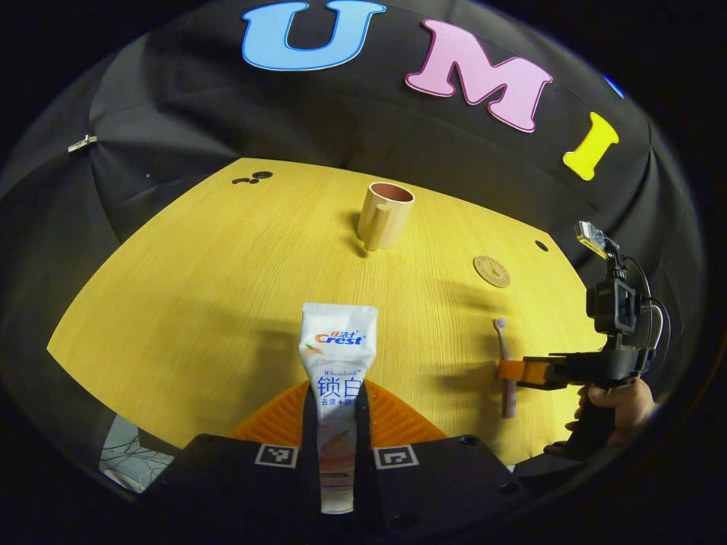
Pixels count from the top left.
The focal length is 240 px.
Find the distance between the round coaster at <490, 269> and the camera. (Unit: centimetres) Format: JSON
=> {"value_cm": 41.3}
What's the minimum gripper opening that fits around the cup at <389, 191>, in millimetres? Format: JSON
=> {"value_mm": 74}
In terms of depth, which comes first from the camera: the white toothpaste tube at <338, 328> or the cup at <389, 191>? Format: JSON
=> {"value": "white toothpaste tube"}
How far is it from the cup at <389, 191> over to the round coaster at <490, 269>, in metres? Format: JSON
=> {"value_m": 0.260}
